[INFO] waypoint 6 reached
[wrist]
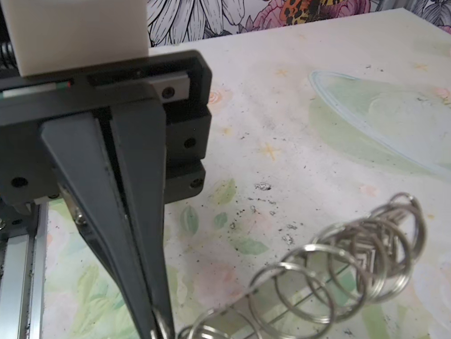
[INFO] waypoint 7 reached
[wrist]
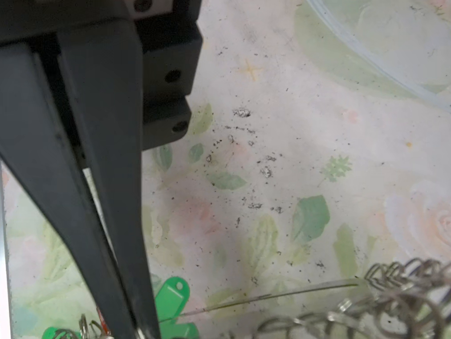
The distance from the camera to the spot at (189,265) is 24.1 cm.
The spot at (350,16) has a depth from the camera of 44.3 cm.
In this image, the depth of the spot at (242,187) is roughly 28.8 cm.
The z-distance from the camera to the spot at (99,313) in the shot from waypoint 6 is 23.6 cm.
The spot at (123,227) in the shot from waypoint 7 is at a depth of 7.4 cm.
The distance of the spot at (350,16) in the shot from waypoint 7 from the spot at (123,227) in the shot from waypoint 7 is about 45.1 cm.
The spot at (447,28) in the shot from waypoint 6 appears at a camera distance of 71.3 cm.
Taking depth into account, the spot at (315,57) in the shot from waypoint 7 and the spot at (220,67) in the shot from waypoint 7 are 11.3 cm apart.
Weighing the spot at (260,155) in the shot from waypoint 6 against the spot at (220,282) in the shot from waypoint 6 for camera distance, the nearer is the spot at (220,282) in the shot from waypoint 6.
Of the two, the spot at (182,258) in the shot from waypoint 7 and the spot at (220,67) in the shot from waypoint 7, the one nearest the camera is the spot at (182,258) in the shot from waypoint 7.
